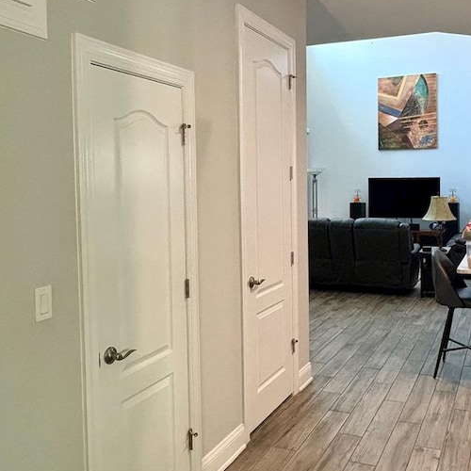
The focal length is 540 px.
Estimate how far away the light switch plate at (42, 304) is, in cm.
174.7
